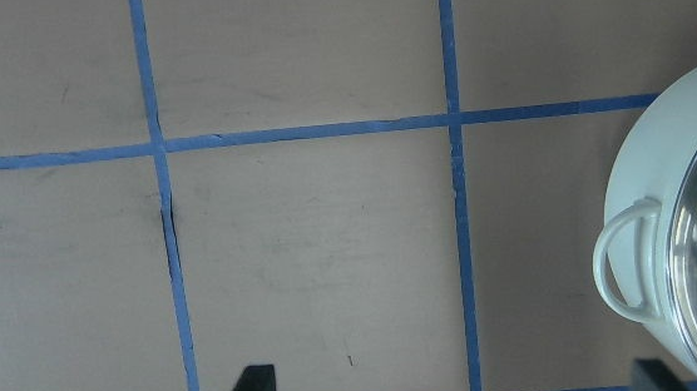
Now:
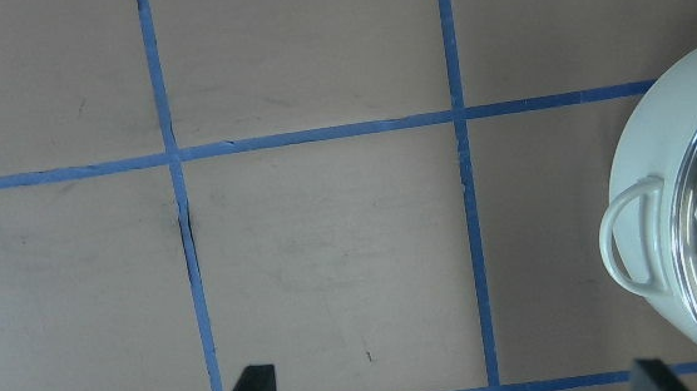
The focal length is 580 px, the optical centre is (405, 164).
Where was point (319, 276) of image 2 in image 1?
[303, 277]
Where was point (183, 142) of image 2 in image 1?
[169, 133]
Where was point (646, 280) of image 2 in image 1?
[638, 303]
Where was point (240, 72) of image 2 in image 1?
[231, 63]
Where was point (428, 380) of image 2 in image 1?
[409, 387]
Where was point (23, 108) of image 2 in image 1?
[5, 90]
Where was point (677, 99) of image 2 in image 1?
[679, 117]
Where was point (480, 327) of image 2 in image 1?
[465, 336]
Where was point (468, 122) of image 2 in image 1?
[463, 127]
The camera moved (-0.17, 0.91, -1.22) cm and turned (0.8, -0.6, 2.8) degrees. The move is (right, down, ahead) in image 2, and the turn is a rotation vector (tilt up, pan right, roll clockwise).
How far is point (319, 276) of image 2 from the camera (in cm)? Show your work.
Same point in image 1: (303, 277)
Lens distortion: small
Without the rotation = (303, 277) rotated by (-0.8, 0.6, -2.8) degrees = (315, 290)
Shift in y = 290 - 276 = 14 px
Pixels from centre = 290 - 164 = 126 px
Depth = (focal length * move down - pixels from centre * move ahead) / shift = (580 * 0.91 - 126 * (-1.22)) / 14 = (527.8 - (-153.72)) / 14 = 681.52 / 14 = 48.7 cm
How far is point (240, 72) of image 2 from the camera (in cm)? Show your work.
Same point in image 1: (231, 63)
Lens distortion: small
Without the rotation = (231, 63) rotated by (-0.8, 0.6, -2.8) degrees = (233, 80)
Shift in y = 80 - 72 = 8 px, too small to triangulate
Depth by eye ≈ 47.3 cm
